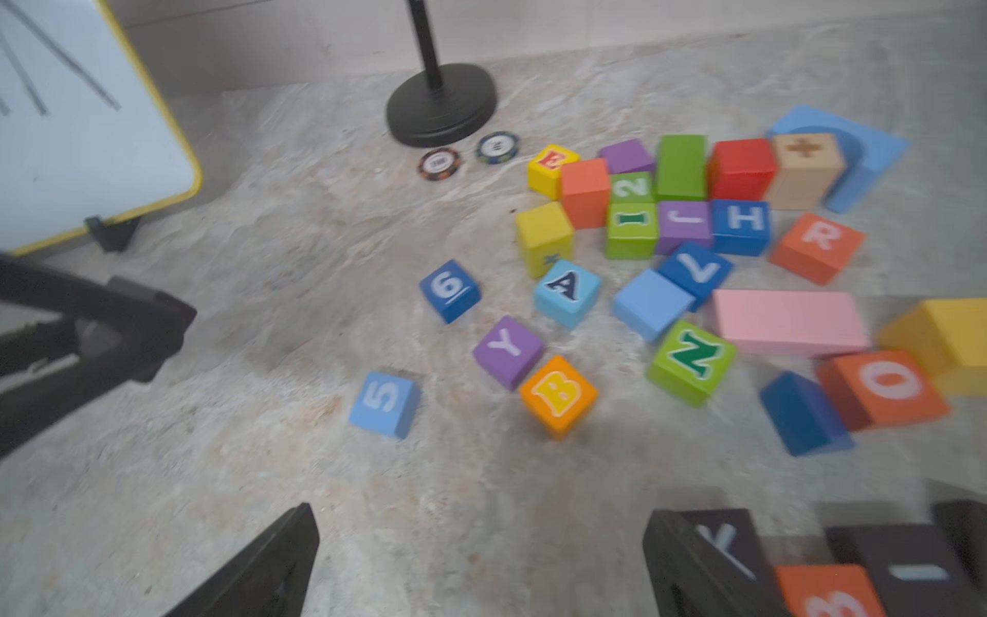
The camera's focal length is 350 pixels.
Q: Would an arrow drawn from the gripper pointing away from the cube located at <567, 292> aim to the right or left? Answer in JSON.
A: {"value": "left"}
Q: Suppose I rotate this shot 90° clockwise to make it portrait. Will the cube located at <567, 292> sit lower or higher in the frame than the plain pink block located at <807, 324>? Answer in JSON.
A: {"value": "higher"}
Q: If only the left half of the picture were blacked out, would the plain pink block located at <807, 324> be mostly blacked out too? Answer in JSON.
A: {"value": "no"}
